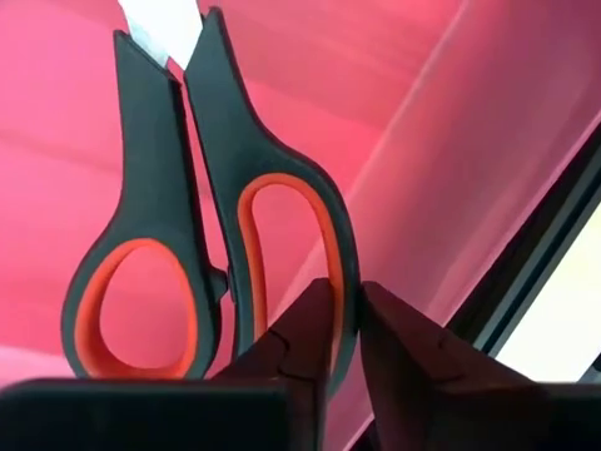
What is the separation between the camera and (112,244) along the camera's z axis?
0.092 m

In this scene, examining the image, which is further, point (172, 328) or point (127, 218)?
point (172, 328)

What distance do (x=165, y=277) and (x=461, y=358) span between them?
0.407 ft

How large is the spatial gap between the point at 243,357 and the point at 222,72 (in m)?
0.056

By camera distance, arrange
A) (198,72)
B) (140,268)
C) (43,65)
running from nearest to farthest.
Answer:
(198,72) < (43,65) < (140,268)

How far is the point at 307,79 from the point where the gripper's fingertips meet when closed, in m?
0.075

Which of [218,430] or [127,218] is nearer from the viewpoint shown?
[218,430]

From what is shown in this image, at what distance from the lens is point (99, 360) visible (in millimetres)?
93

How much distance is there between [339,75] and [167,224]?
8.3cm

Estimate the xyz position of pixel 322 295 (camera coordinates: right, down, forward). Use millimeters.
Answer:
(5, 16, 92)

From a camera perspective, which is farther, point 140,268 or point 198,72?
point 140,268

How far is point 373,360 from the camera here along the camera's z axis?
87 millimetres

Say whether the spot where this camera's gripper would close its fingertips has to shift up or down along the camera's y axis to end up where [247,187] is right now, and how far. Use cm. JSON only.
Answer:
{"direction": "up", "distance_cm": 2.7}

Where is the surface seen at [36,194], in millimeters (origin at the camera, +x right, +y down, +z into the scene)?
(-84, -10, 130)

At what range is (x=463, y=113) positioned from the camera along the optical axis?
0.473 feet

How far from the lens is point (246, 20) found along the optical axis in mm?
125

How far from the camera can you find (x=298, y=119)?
14.3cm

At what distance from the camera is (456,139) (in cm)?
14.5

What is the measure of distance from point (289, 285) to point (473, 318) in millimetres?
86

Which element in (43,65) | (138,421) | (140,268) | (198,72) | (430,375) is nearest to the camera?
(138,421)

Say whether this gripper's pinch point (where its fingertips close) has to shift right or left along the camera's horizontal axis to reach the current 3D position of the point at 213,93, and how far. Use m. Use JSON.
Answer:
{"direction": "left", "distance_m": 0.030}

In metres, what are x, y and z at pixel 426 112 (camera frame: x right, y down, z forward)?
(0.047, -0.042, 0.151)

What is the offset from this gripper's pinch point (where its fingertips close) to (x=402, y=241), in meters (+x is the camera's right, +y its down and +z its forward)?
(0.026, -0.013, 0.046)

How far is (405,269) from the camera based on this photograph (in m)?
0.150

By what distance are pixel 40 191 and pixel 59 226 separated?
1.3 cm

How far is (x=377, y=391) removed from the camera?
8.5 cm

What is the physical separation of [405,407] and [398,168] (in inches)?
4.13
